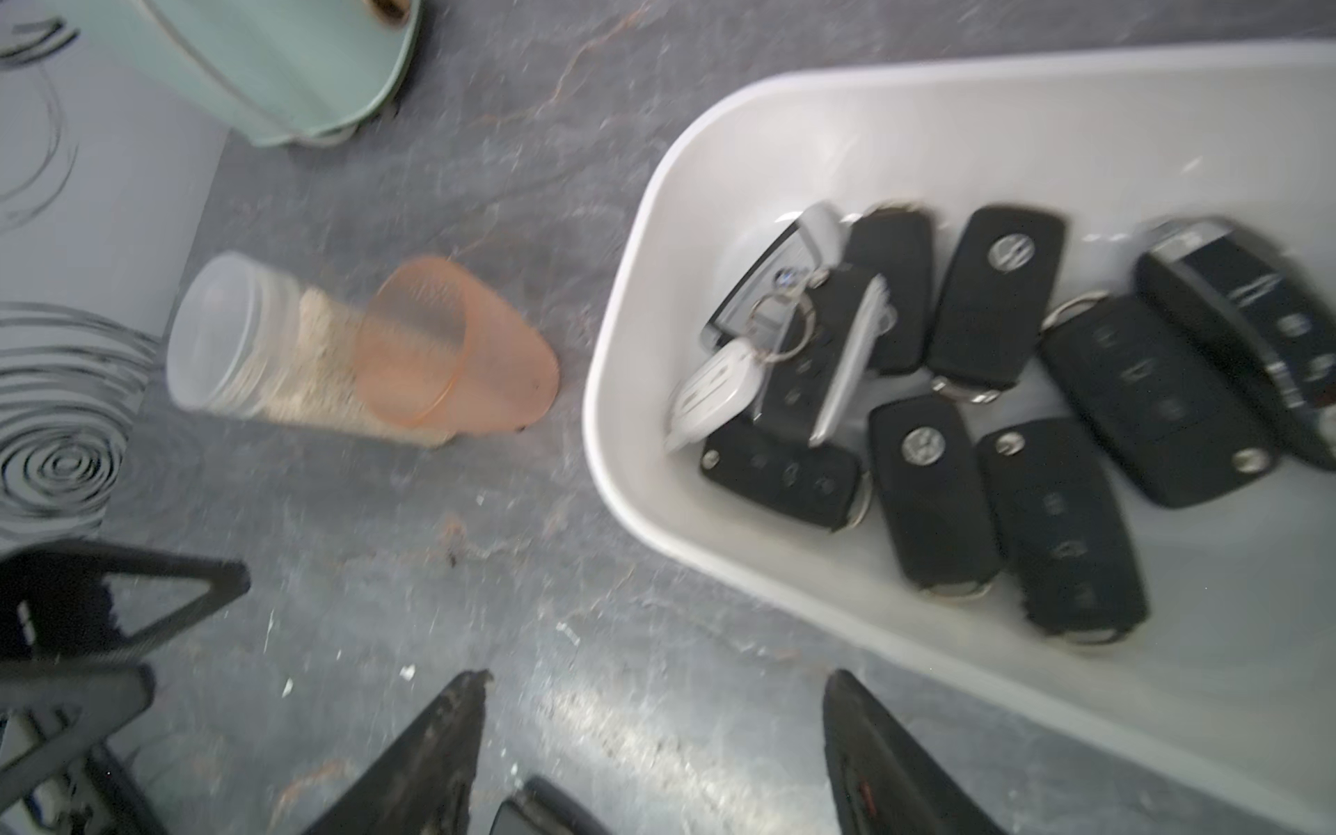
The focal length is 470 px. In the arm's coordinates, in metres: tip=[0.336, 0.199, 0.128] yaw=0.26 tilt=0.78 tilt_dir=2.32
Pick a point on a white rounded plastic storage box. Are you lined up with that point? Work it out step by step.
White rounded plastic storage box: pixel (1134, 137)
Where the gripper would land if lowered vertically: (775, 598)
Gap right in the image: about 0.122 m
Gap up in the image: about 0.137 m
Image right, in the arm's axes = (cos(yaw), sin(yaw)) = (cos(0.26), sin(0.26)) = (0.966, 0.257)
Image up, in the arm's axes = (-sin(yaw), cos(yaw)) = (-0.257, 0.966)
Move = gap right * image right + gap up * image up = 0.122 * (0.966, 0.257) + 0.137 * (-0.257, 0.966) = (0.083, 0.164) m
New position = tip + move = (0.336, 0.199) + (0.083, 0.164) = (0.419, 0.363) m
Length of the move = sqrt(0.083^2 + 0.164^2) = 0.184 m
Lined up (within 0.02 m)? 0.184 >= 0.02, so no
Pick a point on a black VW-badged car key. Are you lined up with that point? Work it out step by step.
Black VW-badged car key: pixel (925, 467)
Where the gripper would land if lowered vertically: (775, 598)
Gap right in the image: about 0.060 m
Gap up in the image: about 0.048 m
Image right, in the arm's axes = (cos(yaw), sin(yaw)) = (cos(0.26), sin(0.26)) = (0.966, 0.257)
Image up, in the arm's axes = (-sin(yaw), cos(yaw)) = (-0.257, 0.966)
Move = gap right * image right + gap up * image up = 0.060 * (0.966, 0.257) + 0.048 * (-0.257, 0.966) = (0.046, 0.062) m
New position = tip + move = (0.336, 0.199) + (0.046, 0.062) = (0.382, 0.261) m
Length of the move = sqrt(0.046^2 + 0.062^2) = 0.077 m
Lined up (within 0.02 m)? 0.077 >= 0.02, so no
